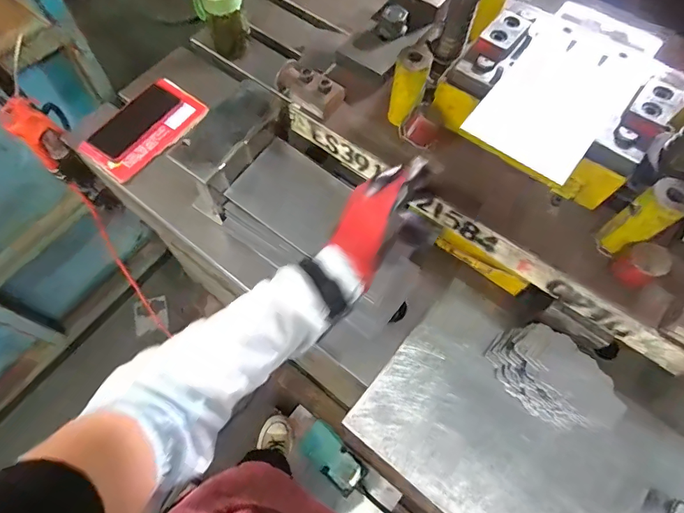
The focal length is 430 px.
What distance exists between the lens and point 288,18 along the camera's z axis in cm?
82.3

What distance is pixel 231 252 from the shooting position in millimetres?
679

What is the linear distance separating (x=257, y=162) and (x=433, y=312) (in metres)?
0.329

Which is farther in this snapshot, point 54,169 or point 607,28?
point 54,169

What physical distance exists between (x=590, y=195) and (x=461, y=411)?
1.004 ft

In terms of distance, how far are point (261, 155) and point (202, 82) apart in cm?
33.1

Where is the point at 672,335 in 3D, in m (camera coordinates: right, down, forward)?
(0.341, 0.082, 0.456)

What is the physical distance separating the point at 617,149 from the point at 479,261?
7.96 inches

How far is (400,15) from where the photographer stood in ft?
1.976

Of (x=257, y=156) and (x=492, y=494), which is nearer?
(x=492, y=494)

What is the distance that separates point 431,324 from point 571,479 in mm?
246

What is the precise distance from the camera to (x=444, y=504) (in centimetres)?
51.3

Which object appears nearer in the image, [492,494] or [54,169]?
[492,494]

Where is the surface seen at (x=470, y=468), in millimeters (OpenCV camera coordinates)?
(157, 260, 528)

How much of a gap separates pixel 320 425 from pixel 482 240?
2.985 ft

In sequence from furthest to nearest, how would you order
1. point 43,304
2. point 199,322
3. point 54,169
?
point 43,304
point 54,169
point 199,322

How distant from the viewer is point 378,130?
23.89 inches

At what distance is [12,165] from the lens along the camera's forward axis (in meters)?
0.977

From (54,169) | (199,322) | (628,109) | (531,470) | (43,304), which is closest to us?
(199,322)

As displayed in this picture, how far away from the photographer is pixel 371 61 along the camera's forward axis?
0.603 meters

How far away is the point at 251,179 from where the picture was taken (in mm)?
615

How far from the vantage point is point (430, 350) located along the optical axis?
58.2 cm

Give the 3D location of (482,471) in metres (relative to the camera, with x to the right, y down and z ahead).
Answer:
(0.171, 0.263, 0.526)
